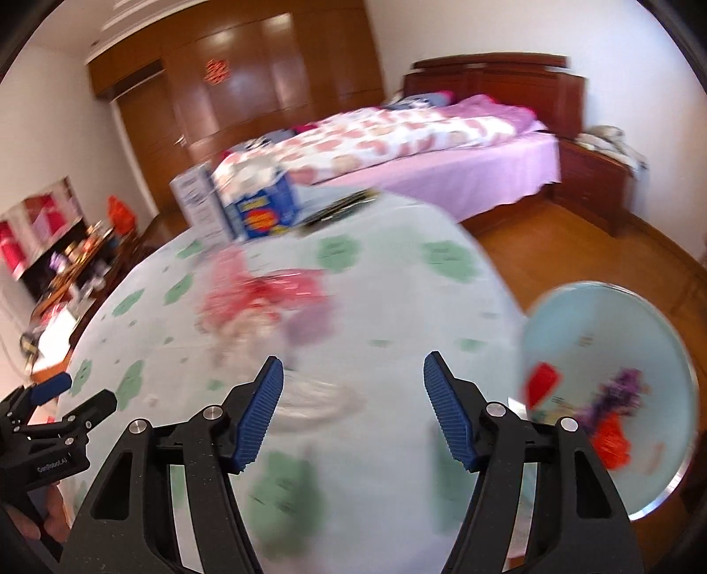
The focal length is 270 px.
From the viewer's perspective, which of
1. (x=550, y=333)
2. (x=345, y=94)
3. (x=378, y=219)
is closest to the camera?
(x=550, y=333)

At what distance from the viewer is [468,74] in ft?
5.32

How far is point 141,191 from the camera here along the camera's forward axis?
2811 millimetres

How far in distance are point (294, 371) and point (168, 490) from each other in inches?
5.33

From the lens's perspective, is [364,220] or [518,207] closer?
[364,220]

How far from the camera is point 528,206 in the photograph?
4.418 ft

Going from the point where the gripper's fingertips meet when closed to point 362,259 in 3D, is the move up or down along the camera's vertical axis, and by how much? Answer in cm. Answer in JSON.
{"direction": "up", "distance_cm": 6.6}

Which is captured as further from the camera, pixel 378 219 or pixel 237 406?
pixel 378 219

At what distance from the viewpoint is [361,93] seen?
9.639 ft

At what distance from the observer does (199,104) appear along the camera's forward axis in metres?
2.26

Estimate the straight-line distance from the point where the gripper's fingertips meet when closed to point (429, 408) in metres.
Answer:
0.05

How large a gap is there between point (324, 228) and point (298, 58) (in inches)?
135.48

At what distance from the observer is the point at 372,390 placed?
0.16 metres

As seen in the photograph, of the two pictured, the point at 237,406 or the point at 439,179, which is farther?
the point at 439,179

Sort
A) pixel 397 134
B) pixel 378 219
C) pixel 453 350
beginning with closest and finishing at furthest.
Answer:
1. pixel 453 350
2. pixel 378 219
3. pixel 397 134

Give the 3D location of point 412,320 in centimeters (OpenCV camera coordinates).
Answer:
(4.5, 2.2, 19.3)

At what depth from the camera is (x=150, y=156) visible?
8.567 ft

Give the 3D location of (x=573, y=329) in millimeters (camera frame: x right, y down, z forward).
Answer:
(237, 42, 215)

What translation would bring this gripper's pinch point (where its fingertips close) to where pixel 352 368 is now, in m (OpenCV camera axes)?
(0.001, 0.015, 0.046)

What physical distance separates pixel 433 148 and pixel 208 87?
9.384 feet

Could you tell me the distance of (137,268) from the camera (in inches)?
15.94

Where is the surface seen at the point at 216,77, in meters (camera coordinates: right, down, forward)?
(-1.536, -2.442, 2.136)

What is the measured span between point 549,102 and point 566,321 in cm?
189.4

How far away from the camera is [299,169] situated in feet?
2.95

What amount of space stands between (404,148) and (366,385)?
1.08 m

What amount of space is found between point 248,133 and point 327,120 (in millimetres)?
1608

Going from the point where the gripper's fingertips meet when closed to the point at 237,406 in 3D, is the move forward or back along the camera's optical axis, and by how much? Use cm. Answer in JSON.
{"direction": "back", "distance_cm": 5.1}
